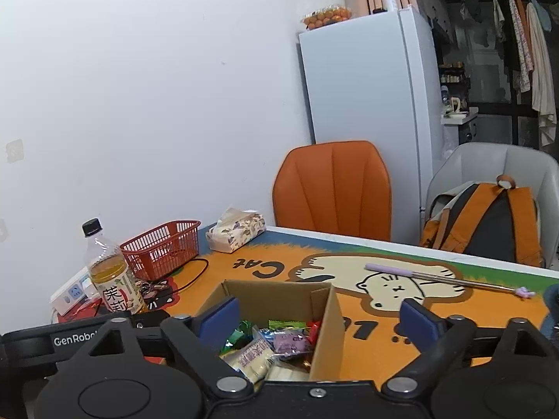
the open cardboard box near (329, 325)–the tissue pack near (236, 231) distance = 47 centimetres
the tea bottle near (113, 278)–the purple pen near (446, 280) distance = 52 centimetres
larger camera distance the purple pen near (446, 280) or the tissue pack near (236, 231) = the tissue pack
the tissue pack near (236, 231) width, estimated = 9 centimetres
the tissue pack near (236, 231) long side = 15 centimetres
